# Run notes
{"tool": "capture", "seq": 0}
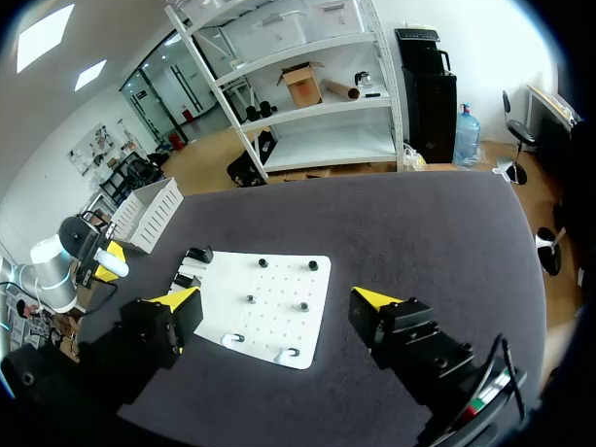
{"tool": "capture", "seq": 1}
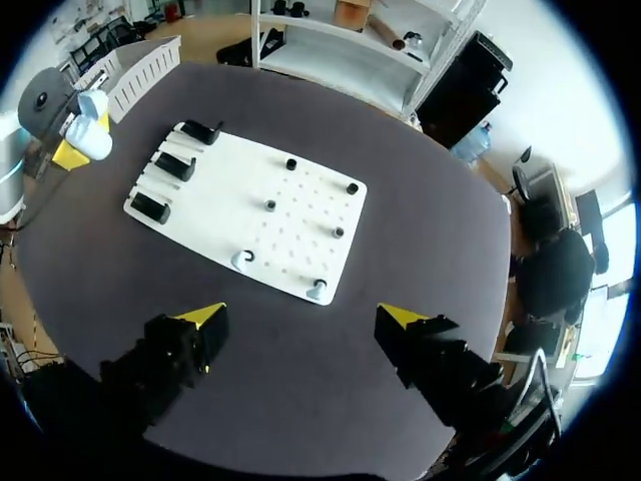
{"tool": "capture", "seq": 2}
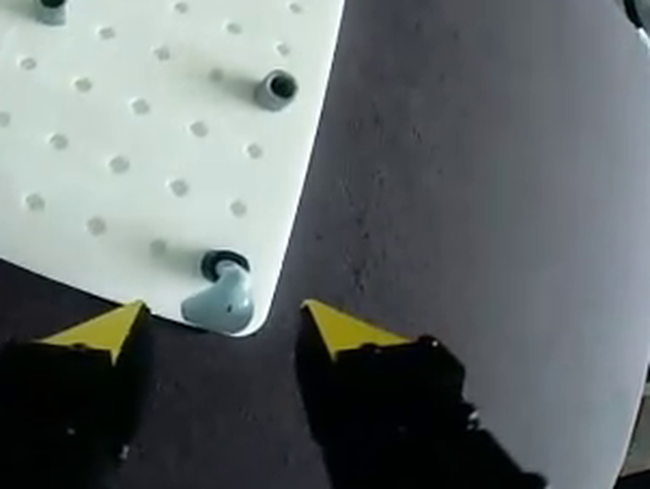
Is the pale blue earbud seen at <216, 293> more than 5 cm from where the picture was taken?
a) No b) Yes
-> b
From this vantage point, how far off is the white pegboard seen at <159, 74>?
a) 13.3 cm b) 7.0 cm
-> a
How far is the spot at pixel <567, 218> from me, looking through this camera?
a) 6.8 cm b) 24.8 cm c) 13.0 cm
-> b
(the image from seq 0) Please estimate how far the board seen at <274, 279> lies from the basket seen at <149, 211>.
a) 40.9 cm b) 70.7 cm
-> a
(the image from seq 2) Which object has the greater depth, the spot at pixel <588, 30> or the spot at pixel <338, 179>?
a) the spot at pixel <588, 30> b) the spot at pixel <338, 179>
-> a
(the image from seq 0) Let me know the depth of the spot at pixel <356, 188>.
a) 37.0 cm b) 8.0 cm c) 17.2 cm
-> a
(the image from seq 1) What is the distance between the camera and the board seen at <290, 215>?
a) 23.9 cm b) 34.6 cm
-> a
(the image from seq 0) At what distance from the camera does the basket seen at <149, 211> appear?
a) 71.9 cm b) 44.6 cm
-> b
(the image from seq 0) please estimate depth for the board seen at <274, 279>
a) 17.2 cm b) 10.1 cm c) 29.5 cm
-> c
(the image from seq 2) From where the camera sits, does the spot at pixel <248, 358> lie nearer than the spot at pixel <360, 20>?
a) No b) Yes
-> b
